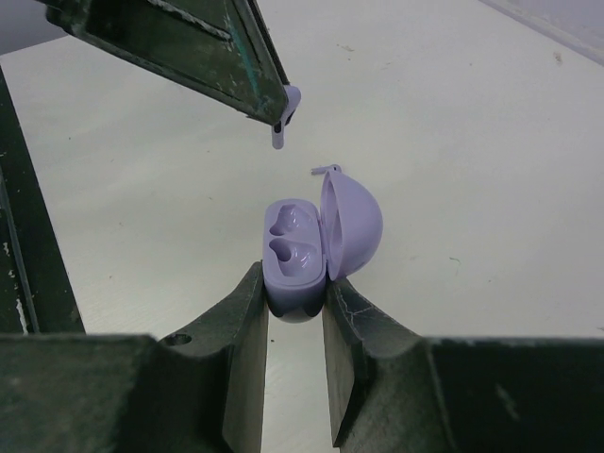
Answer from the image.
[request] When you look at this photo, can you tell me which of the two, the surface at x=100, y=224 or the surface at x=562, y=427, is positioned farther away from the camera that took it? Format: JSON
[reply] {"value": "surface at x=100, y=224"}
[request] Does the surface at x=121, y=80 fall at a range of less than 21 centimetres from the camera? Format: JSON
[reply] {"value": false}
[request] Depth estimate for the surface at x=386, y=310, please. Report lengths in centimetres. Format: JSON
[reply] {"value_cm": 31.1}
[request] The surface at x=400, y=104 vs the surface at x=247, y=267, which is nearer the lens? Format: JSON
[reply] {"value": "surface at x=247, y=267"}
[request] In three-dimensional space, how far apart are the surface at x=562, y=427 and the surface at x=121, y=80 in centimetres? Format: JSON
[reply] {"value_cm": 57.5}
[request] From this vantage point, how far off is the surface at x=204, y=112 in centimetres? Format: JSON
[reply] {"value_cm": 45.2}
